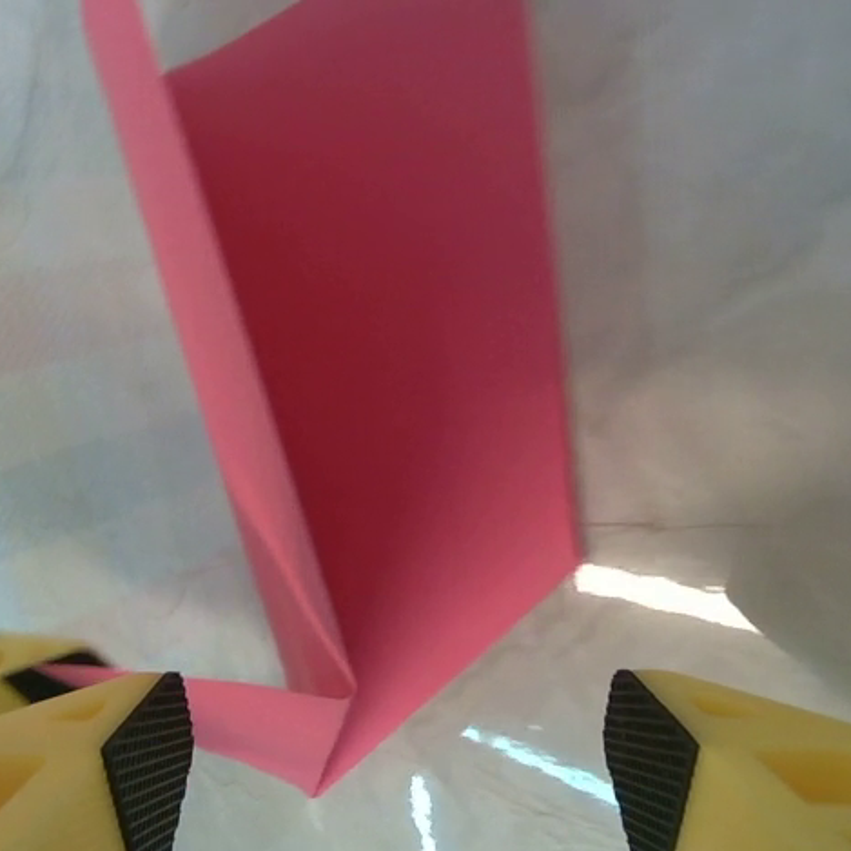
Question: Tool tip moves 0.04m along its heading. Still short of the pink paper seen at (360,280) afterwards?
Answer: Yes

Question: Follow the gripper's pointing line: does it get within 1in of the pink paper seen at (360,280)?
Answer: No

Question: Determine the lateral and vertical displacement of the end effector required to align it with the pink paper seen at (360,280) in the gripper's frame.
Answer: 0.006m to the left; 0.042m up

